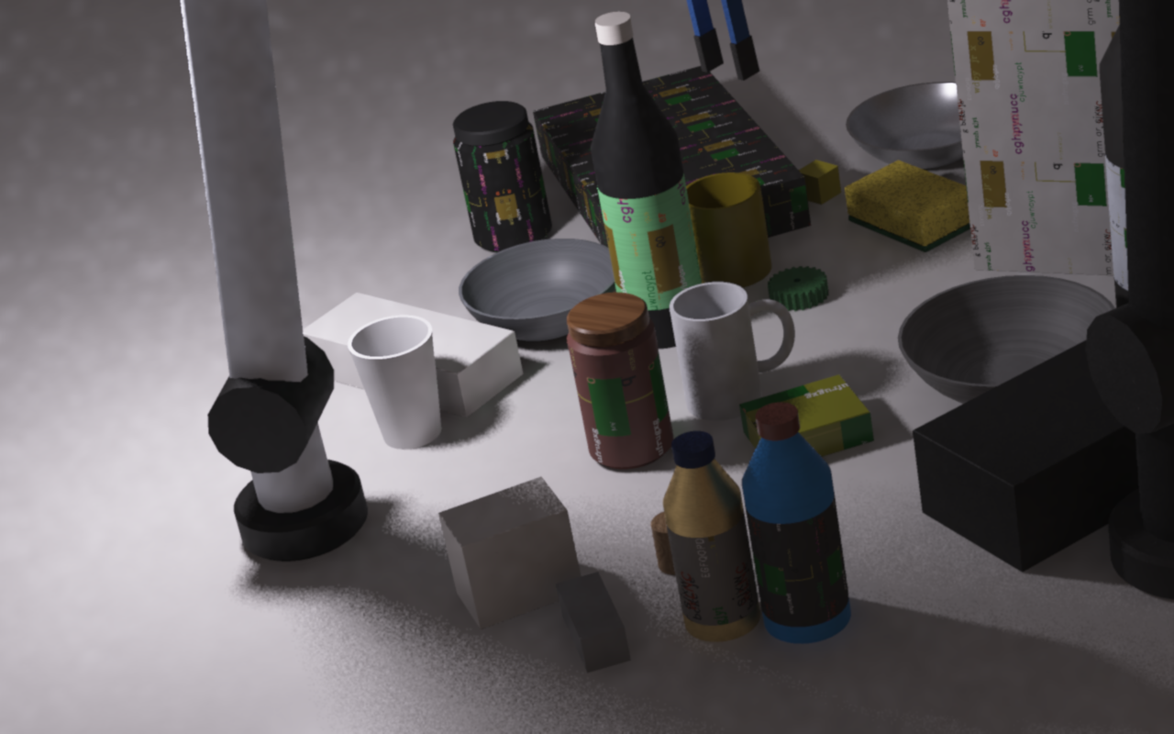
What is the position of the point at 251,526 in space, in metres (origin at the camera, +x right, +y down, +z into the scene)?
(-0.270, 0.128, 2.039)

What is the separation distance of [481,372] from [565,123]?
0.451 m

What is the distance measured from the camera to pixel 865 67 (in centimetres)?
269.1

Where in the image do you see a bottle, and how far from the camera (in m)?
[709, 543], 1.812 m

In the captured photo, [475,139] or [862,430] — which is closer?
[862,430]

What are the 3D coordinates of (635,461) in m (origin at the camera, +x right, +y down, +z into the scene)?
(0.039, 0.077, 2.069)

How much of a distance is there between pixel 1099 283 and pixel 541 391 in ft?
1.631

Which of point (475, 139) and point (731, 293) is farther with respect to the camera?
point (475, 139)

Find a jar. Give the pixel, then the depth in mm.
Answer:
(619, 381), 2032 mm

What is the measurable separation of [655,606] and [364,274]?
676 mm

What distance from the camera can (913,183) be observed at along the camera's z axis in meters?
2.359

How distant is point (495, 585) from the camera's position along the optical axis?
190.6 centimetres

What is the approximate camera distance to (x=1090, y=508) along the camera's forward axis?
1883 millimetres

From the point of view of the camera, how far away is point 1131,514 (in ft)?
6.059

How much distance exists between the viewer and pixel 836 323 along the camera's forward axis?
223.1 cm

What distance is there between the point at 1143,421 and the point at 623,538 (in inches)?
17.49

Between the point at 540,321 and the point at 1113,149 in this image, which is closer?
the point at 1113,149

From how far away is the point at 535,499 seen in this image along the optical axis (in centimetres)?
192.0

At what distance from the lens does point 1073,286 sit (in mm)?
2117
